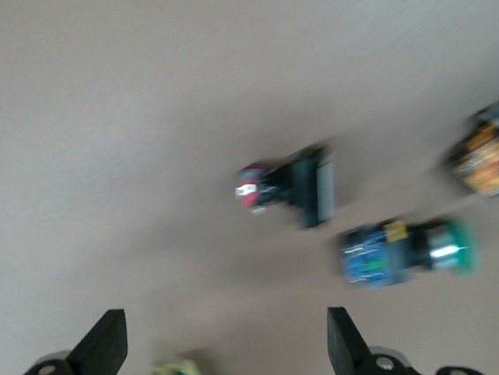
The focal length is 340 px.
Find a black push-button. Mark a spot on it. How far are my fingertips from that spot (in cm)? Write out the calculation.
Where the fingertips would meet: pixel (226, 313), depth ≈ 16.4 cm
Black push-button: pixel (286, 185), depth ≈ 22.8 cm
Forward = object depth - fingertip depth = 22.8 - 16.4 = 6.4 cm
Right of the fingertips ≈ 3.6 cm
Down from the fingertips ≈ -6.2 cm
Straight-line distance = √(forward² + right² + down²) = √(6.4² + 3.6² + (-6.2)²) = 9.6 cm
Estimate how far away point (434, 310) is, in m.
0.27
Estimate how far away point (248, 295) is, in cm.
29.2
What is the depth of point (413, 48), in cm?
20.8
